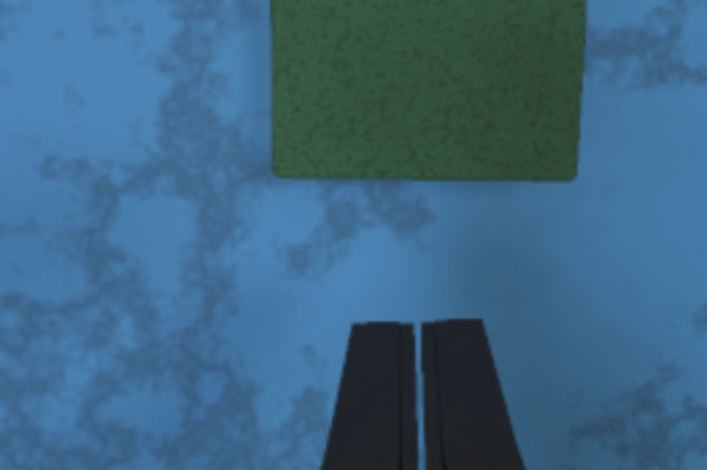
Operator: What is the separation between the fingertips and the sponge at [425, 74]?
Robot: 0.082 m
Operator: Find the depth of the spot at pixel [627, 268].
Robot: 0.198 m
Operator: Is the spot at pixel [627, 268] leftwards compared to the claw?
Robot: no
